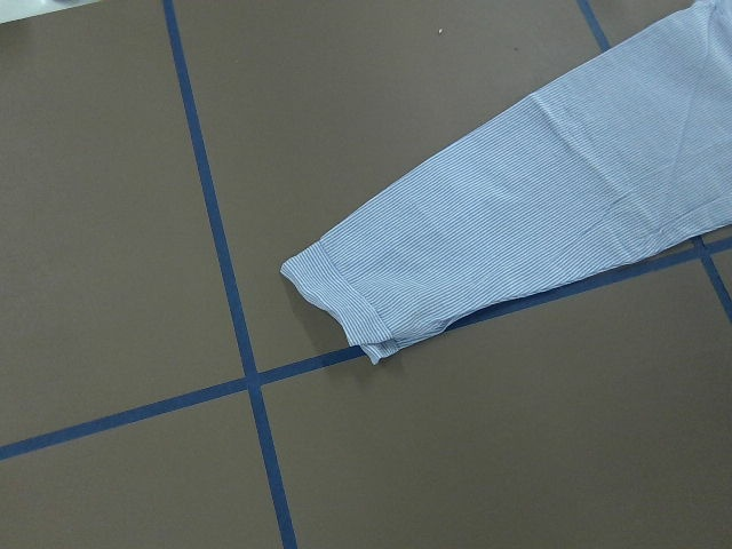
So how far is pixel (718, 77) from pixel (617, 302) (cm)? Answer: Roughly 25.9 centimeters.
I'd like the distance from the camera to pixel (649, 487). (Unit: cm) Answer: Looks like 40.8 centimeters.
Say the depth of pixel (665, 198). (Unit: cm) Answer: Around 47.4 centimeters.
what is distance of pixel (634, 256) to the camera
(Unit: cm) Answer: 45.8 centimeters or so.
Find the distance between pixel (589, 181) and the camera. (Unit: cm) Answer: 47.7 centimeters or so.
What's the depth of pixel (617, 302) in this frame (cm)? Answer: I'd estimate 44.8 centimeters.
